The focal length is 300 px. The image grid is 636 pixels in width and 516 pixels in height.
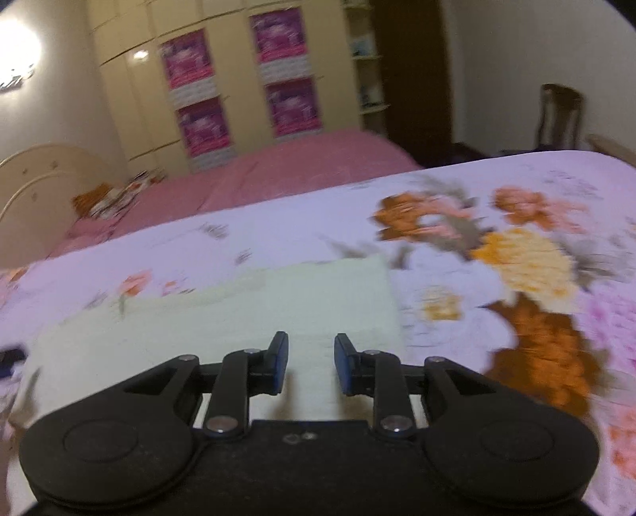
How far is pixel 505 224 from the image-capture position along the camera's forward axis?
28.1 centimetres

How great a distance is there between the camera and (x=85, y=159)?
4.893 feet

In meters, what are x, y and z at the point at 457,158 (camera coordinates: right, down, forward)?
(1.573, -1.244, 2.801)

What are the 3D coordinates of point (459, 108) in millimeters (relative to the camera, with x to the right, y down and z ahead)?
(1711, -1919, 2788)

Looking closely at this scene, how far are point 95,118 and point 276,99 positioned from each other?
4.923ft

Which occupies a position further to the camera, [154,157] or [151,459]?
[154,157]

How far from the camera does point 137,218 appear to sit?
1.394 metres

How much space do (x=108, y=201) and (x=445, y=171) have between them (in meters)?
1.888

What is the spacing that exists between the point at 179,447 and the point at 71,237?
184.9 centimetres

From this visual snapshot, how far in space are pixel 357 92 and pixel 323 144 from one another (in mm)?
976

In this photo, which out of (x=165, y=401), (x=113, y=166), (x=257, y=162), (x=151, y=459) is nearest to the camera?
(x=151, y=459)

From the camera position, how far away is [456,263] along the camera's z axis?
0.251 metres

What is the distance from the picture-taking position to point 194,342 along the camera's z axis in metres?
0.222

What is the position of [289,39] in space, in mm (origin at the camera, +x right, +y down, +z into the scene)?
(-192, -1846, 1802)

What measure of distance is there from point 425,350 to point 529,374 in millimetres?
79

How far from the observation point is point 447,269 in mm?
247

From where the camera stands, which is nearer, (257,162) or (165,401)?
(165,401)

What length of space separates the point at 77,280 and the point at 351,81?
97.24 inches

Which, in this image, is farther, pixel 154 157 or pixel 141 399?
pixel 154 157

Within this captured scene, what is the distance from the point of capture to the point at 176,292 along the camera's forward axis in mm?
294

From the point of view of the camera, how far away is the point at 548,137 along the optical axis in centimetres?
164.1

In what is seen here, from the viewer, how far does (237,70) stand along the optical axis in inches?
74.32

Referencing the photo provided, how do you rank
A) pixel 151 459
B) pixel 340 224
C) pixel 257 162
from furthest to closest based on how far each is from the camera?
pixel 257 162
pixel 340 224
pixel 151 459
